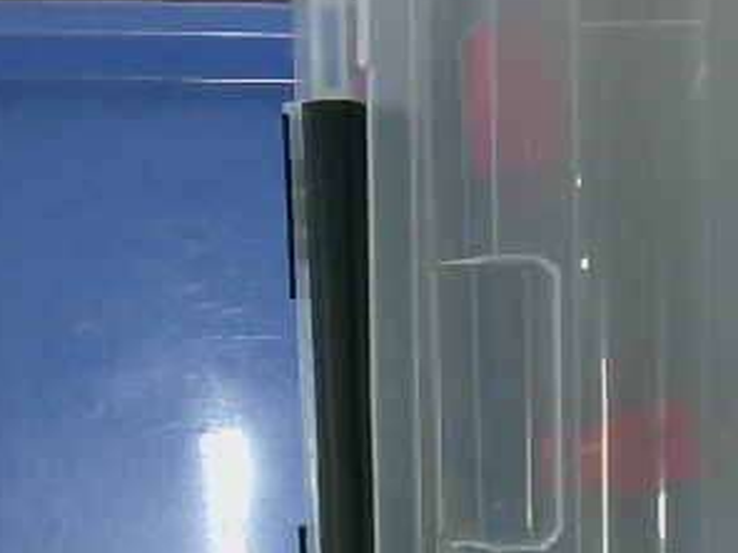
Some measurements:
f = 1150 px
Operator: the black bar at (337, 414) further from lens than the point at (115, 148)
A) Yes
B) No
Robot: B
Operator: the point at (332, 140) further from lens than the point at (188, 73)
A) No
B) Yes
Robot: A
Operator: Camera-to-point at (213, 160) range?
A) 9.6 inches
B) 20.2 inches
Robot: B
